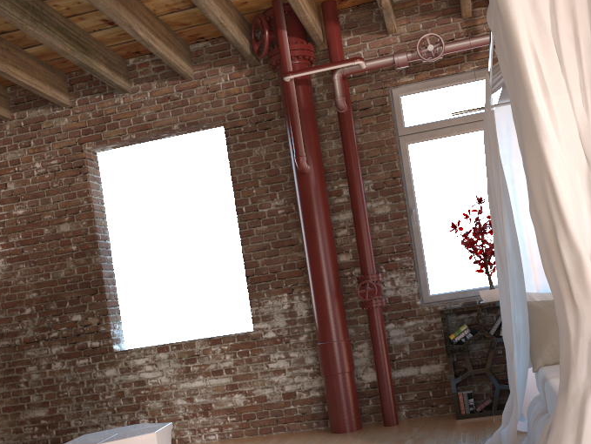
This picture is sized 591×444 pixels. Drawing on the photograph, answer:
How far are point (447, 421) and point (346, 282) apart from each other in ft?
4.54

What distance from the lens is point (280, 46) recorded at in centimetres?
604

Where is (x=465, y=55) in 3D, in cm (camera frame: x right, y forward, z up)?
(134, 618, 131)

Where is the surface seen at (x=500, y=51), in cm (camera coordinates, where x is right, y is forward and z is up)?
(76, 290, 63)

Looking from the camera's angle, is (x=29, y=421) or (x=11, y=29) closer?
(x=11, y=29)

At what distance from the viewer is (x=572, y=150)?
8.57 feet

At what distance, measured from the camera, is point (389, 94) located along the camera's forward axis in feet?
21.0

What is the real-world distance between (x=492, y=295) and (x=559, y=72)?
3350mm

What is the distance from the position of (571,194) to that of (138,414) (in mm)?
4992

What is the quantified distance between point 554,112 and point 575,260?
50 cm

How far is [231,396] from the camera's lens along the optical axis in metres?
6.43

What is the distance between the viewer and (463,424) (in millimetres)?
5465

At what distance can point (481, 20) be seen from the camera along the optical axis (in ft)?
20.2

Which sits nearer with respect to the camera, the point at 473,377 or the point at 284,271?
the point at 473,377

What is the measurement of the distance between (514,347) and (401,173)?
2547mm

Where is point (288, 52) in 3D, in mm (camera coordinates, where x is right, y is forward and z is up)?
(-57, 6043, 1292)

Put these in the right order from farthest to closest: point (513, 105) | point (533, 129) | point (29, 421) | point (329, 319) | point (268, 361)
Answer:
point (29, 421), point (268, 361), point (329, 319), point (513, 105), point (533, 129)

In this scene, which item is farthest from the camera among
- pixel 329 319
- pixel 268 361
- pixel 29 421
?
pixel 29 421

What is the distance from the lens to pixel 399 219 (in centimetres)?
620

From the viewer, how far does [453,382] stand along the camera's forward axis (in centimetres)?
571

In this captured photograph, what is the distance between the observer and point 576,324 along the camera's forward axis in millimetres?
2541

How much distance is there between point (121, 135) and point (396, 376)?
3154 millimetres

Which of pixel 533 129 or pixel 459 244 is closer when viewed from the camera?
pixel 533 129
